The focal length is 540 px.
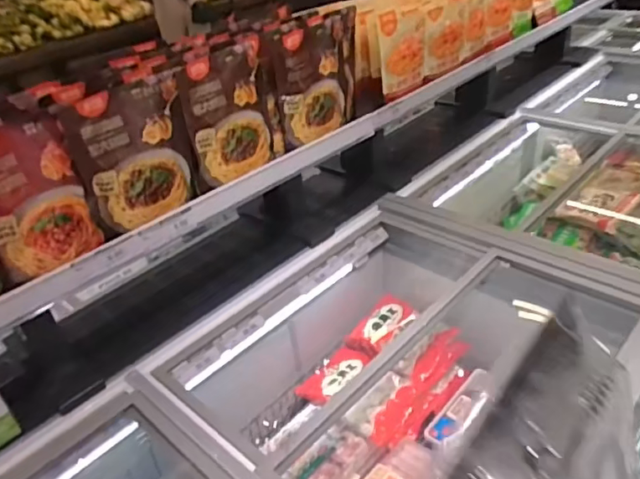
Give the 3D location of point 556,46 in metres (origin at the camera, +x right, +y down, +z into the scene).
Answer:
(0.949, -0.774, 2.184)

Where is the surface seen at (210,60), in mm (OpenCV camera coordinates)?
(-182, -298, 907)

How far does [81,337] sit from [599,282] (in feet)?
3.187

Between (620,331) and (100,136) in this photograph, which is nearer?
(100,136)

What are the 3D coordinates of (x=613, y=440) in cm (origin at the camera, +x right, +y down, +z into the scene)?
(13.8, 9.4, 25.5)

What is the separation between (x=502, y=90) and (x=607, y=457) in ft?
6.837

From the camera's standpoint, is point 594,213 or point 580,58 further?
point 580,58

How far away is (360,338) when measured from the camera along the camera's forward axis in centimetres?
126.7

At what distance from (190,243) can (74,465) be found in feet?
1.740

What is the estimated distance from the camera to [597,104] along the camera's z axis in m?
2.412

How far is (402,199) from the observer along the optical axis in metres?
1.375

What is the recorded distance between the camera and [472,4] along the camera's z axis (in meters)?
1.416

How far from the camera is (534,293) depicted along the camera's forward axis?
43.92 inches

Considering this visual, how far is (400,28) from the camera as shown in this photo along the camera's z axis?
1.228 meters

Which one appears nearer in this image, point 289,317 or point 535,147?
point 289,317

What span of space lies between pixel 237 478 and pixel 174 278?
495 millimetres

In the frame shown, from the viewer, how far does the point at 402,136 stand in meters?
1.709

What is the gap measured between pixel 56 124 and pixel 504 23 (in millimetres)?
1325

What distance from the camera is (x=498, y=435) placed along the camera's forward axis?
22.2 centimetres

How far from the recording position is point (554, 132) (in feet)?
6.744

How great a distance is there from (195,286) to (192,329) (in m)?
0.118

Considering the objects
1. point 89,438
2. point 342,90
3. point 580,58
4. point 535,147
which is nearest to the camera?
point 89,438

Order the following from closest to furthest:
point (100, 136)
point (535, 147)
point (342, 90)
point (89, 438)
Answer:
point (100, 136)
point (89, 438)
point (342, 90)
point (535, 147)
